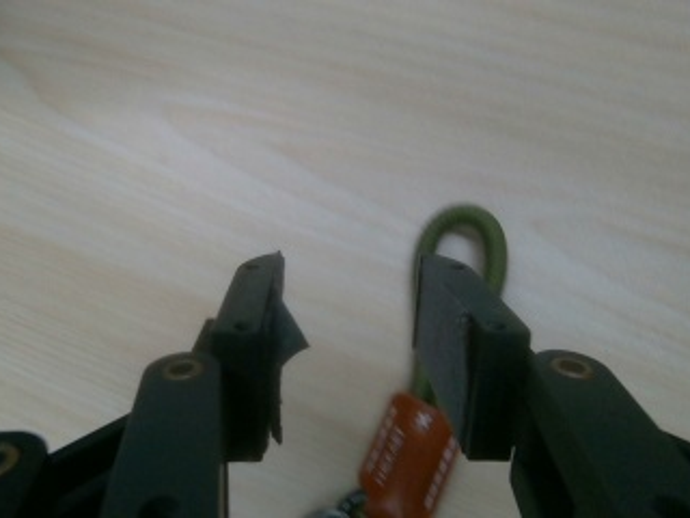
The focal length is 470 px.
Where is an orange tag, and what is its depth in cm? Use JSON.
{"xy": [406, 454], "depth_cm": 14.4}
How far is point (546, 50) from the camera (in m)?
0.174
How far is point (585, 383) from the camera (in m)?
0.067
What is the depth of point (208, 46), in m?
0.193
